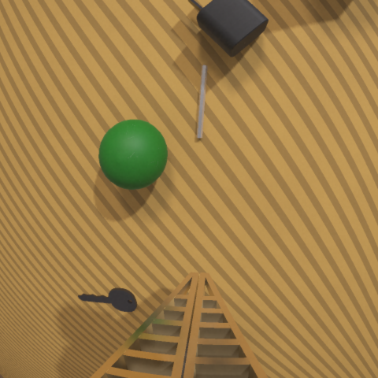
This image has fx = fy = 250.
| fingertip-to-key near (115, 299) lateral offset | left by 7.5 centimeters |
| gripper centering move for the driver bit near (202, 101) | right by 0.0 centimeters and up by 8.9 centimeters |
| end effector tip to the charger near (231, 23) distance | 12.9 centimeters |
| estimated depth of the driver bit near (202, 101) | 13.8 centimeters |
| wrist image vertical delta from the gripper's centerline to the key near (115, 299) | down by 5.6 centimeters |
